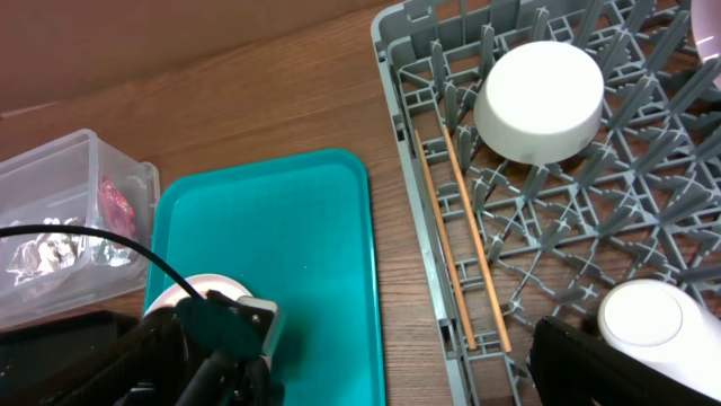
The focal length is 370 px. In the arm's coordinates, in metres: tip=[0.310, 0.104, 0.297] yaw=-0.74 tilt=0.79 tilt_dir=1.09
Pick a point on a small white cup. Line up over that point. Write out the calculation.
Small white cup: pixel (539, 100)
Going straight down, the gripper lands at: (434, 327)
Offset right in the picture ≈ 0.111 m
Offset up in the picture ≈ 0.192 m
Picture right, in the arm's axes = (cos(yaw), sin(yaw)) = (cos(-0.74), sin(-0.74)) = (0.738, -0.674)
Picture up, in the arm's axes = (-sin(yaw), cos(yaw)) = (0.674, 0.738)
Move = offset right × picture right + offset up × picture up = 0.111 × (0.738, -0.674) + 0.192 × (0.674, 0.738) = (0.211, 0.067) m
Goal = tip + move = (0.310, 0.104) + (0.211, 0.067) = (0.521, 0.171) m
Distance to move = √(0.211² + 0.067²) = 0.221 m
Already lined up (within 0.02 m)? 0.221 ≥ 0.02, so no
